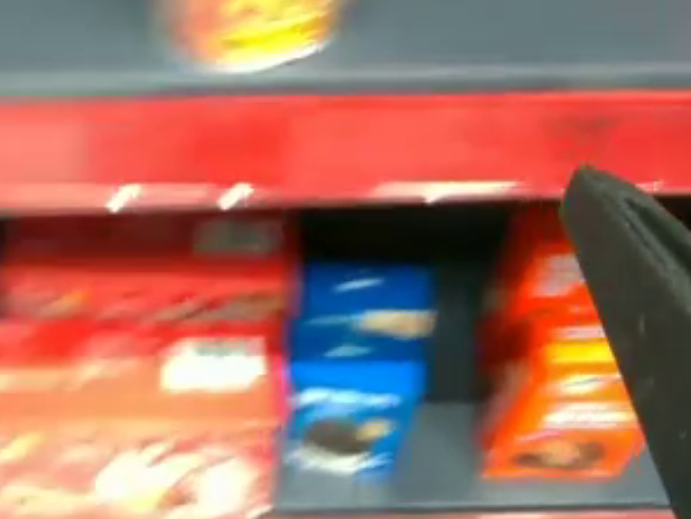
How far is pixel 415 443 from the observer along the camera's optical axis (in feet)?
2.143

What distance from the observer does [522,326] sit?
23.36 inches

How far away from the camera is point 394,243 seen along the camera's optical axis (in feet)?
2.414

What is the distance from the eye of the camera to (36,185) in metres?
0.307

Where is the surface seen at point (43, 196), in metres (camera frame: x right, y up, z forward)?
(-0.129, 0.026, 0.309)

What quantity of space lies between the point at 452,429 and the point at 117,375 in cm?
29.7

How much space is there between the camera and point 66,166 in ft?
0.999

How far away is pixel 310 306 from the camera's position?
1.882 feet

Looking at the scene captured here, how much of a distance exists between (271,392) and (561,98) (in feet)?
0.900

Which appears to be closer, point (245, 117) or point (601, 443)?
point (245, 117)

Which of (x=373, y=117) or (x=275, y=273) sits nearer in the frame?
(x=373, y=117)

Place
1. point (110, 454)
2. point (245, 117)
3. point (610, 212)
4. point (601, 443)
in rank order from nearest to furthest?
point (610, 212), point (245, 117), point (110, 454), point (601, 443)

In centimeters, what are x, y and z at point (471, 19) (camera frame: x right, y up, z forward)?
(5.2, 10.4, 34.3)

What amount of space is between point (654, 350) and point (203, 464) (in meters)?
0.452

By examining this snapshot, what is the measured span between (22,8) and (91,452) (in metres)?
0.296

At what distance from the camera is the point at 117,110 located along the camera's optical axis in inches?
11.62

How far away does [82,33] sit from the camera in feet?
1.027

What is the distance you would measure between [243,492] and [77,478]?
0.118 metres

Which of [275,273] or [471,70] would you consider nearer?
[471,70]

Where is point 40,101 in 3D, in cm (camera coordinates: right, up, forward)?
(-12.2, 6.3, 28.9)

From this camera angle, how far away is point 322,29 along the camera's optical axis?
12.19 inches

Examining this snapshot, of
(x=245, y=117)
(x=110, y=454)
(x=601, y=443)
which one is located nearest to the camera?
(x=245, y=117)

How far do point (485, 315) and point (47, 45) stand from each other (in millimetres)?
484
